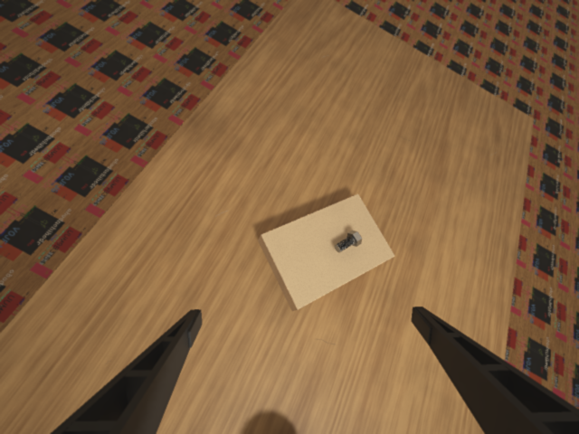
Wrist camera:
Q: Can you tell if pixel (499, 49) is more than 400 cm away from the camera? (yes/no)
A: no
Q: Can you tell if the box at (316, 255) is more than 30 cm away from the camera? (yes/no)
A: yes
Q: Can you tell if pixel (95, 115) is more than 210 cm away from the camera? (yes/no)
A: no
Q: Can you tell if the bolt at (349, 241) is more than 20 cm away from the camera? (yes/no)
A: yes
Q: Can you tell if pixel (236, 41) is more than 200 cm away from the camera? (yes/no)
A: no
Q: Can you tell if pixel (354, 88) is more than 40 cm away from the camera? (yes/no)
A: yes
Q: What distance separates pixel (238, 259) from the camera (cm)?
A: 38.7 cm
